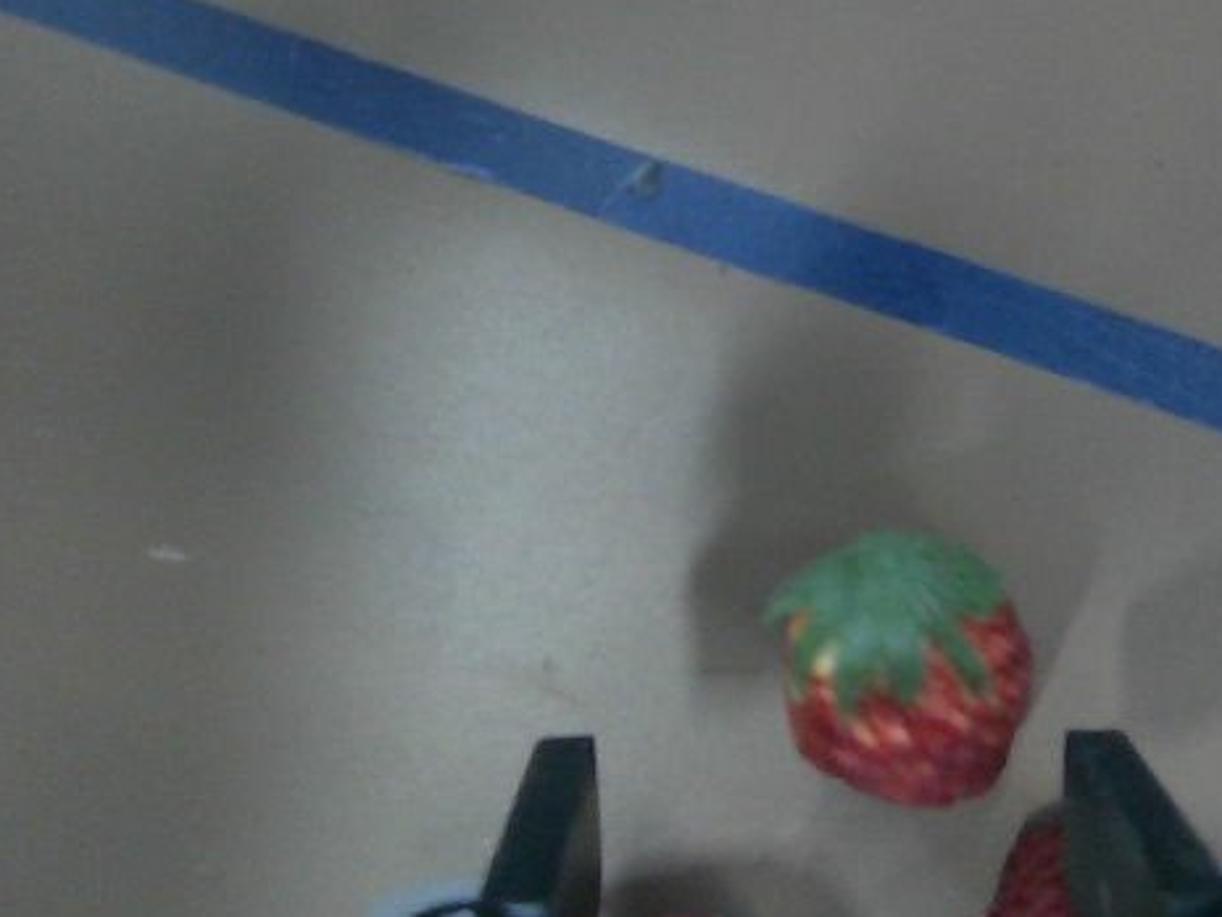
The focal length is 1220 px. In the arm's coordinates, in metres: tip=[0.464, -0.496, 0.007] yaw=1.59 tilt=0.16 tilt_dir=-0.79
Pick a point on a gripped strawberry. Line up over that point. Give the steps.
Gripped strawberry: at (904, 641)
Where the gripper would land: (832, 757)
Offset right in the picture: about 0.010 m
Offset up in the picture: about 0.030 m
Picture right, in the arm's axes = (cos(yaw), sin(yaw)) = (cos(1.59), sin(1.59)) = (-0.019, 1.000)
Picture up, in the arm's axes = (-sin(yaw), cos(yaw)) = (-1.000, -0.019)
Move = offset right * picture right + offset up * picture up = 0.010 * (-0.019, 1.000) + 0.030 * (-1.000, -0.019) = (-0.030, 0.009) m
Target = tip + move = (0.464, -0.496) + (-0.030, 0.009) = (0.434, -0.487) m
Distance to move = sqrt((-0.030)^2 + 0.009^2) = 0.031 m
Already lined up (within 0.02 m)? 0.031 >= 0.02, so no
